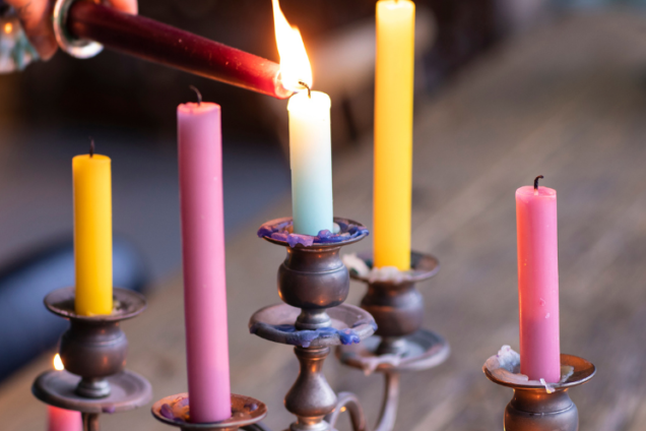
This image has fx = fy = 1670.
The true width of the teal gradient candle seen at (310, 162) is 0.8 inches.
